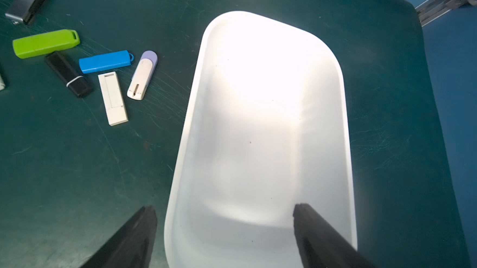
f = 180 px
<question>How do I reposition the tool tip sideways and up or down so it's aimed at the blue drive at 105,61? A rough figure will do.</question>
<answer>Left: 5 inches and up: 2 inches</answer>
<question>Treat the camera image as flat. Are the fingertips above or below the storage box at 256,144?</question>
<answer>Below</answer>
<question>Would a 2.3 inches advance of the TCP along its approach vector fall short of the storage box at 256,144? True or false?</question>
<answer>True</answer>
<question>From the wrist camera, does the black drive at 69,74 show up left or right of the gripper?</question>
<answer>Left</answer>
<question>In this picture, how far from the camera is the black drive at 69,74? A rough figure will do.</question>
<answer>8 inches</answer>
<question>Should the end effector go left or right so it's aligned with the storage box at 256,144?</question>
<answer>Right</answer>
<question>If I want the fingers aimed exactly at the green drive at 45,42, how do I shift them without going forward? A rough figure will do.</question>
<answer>Left: 8 inches and up: 3 inches</answer>
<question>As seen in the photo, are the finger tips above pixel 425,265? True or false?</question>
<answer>True</answer>
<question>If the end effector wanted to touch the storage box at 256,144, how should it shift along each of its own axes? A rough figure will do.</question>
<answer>Right: 2 inches, down: 2 inches and forward: 5 inches</answer>
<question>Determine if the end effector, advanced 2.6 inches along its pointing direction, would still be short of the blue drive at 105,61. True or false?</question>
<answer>True</answer>
